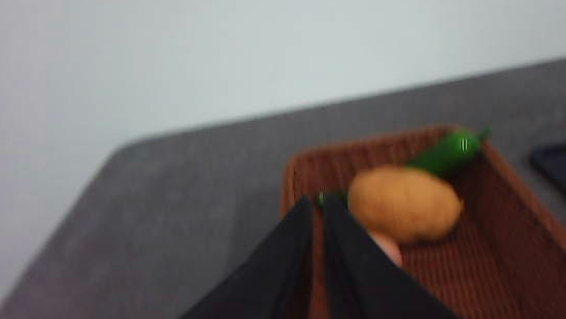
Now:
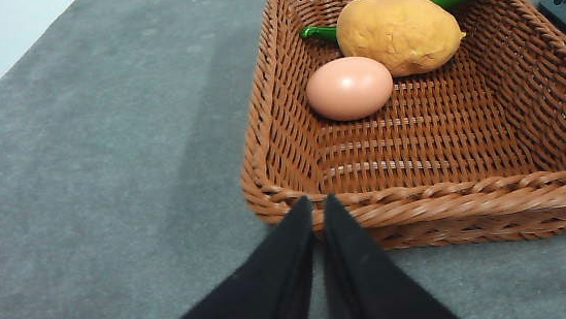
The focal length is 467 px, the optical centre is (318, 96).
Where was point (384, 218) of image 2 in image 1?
out of view
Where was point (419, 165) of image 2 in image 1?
out of view
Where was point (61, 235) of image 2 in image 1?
out of view
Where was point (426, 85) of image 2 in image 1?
[433, 252]
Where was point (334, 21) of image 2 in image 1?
[344, 184]
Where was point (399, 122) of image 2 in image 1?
hidden
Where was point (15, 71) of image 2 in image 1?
[53, 244]
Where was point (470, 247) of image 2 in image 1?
out of view
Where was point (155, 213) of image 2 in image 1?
out of view
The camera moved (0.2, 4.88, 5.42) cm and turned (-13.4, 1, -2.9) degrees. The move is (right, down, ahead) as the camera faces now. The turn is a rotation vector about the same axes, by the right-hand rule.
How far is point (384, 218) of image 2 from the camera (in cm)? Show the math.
Match in image 1: out of view, so can't triangulate
Depth by eye ≈ 19.4 cm
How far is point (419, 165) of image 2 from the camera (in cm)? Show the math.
Match in image 1: out of view, so can't triangulate
Depth by eye ≈ 28.6 cm
